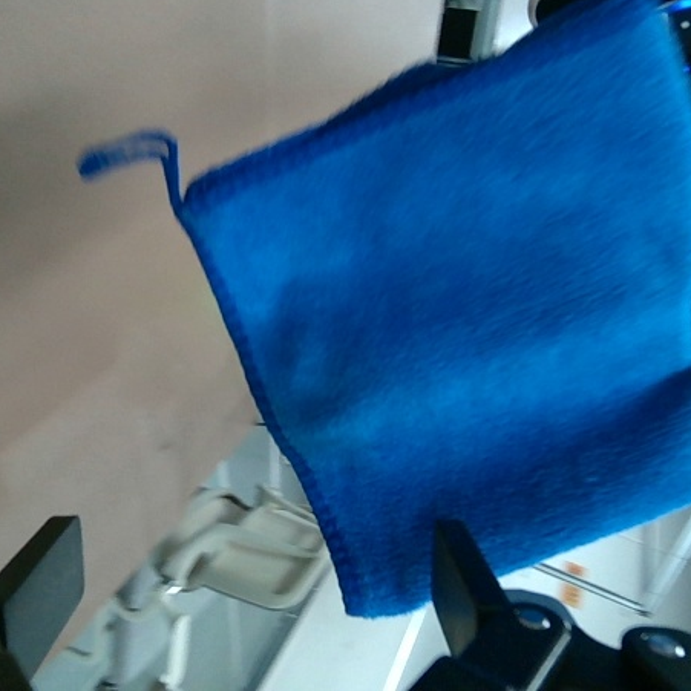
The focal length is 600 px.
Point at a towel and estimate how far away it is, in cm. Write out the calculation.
Location: (454, 270)
Edges: (374, 92), (520, 566)
Size in pixels = √((520 - 374)² + (566 - 92)²) = 496 px
Physical size ≈ 14.5 cm
Distance = focal length × physical size / size in pixels = 600 × 14.5 / 496 = 17.5 cm
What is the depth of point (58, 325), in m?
0.59
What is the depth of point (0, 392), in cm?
54.6
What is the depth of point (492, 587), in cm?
11.8
